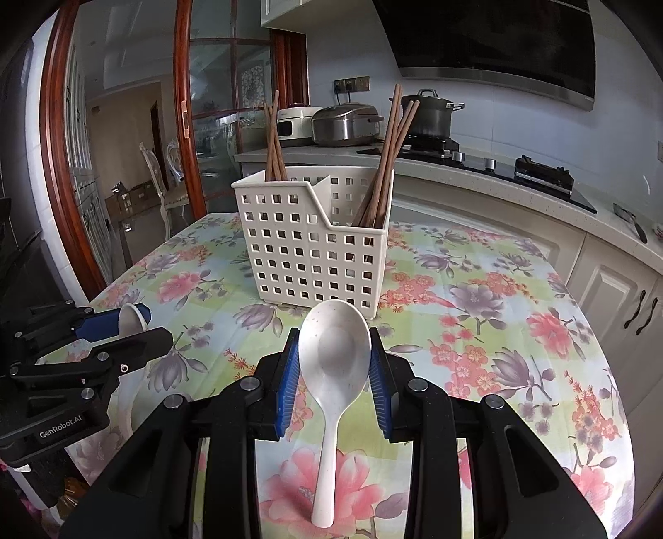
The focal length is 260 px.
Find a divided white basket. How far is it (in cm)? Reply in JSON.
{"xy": [307, 255], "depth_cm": 24.9}
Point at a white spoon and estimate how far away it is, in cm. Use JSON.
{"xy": [327, 371], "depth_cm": 12.2}
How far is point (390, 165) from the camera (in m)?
0.243
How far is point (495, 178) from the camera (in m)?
0.533
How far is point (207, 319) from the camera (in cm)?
28.3
